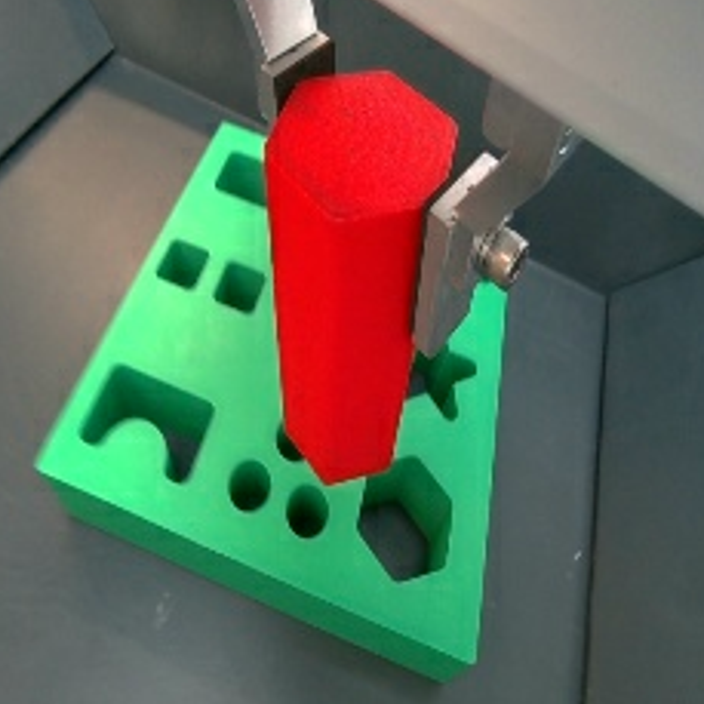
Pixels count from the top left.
Which object lies further away from the lens, pixel x=318, y=601 or pixel x=78, y=244?
Answer:
Pixel x=78, y=244.
Depth of pixel x=127, y=53 from the viewer?
Answer:
45.7 centimeters.
how much further back is pixel x=158, y=152 compared to pixel x=225, y=576
Answer:
15.4 centimeters.
What's the camera's distance to pixel x=69, y=262?
Answer:
35.1 centimeters.
Please tell me the depth of pixel x=149, y=551 as seen from the camera.
Answer:
27.5 centimeters.
Measure how far pixel x=127, y=53 and pixel x=225, y=576 are from each other.
Answer:
39.7 centimeters.
